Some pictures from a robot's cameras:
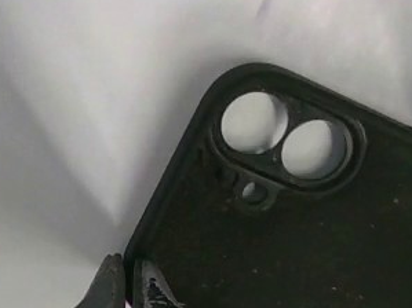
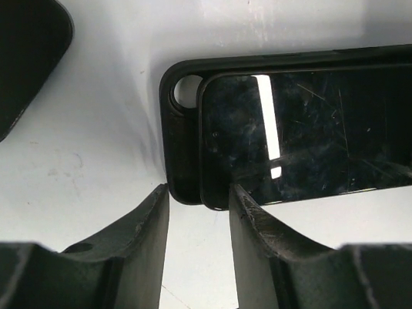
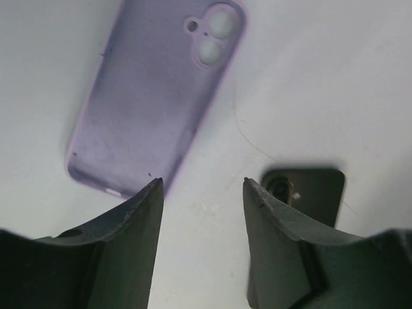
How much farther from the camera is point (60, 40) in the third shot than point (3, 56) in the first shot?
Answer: 32 millimeters.
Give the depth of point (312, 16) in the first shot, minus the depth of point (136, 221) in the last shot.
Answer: 44 millimeters.
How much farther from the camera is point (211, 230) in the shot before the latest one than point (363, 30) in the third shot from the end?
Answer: 51 millimeters.
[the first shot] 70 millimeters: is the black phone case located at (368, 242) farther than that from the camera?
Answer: Yes.
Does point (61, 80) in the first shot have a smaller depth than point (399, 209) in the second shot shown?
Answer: Yes.
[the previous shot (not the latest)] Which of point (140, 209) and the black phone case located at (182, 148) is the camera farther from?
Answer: The black phone case located at (182, 148).
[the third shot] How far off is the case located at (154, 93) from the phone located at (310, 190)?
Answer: 142 millimeters.
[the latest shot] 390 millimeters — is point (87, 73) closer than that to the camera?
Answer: Yes.
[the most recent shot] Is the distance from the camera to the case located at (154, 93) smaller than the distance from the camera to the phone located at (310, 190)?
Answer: Yes.
